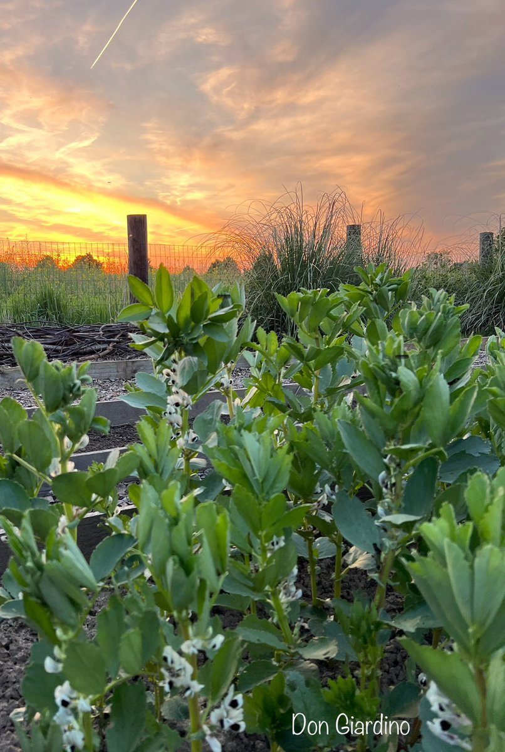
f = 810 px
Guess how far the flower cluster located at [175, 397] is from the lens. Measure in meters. 1.073m.
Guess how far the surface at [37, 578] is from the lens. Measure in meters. 0.722m.
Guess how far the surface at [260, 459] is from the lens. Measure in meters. 0.838m.
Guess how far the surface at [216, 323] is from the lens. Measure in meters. 1.069m.
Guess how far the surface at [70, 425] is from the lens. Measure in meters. 0.942m.
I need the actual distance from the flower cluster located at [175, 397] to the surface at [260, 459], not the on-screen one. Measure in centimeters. 26.6cm.
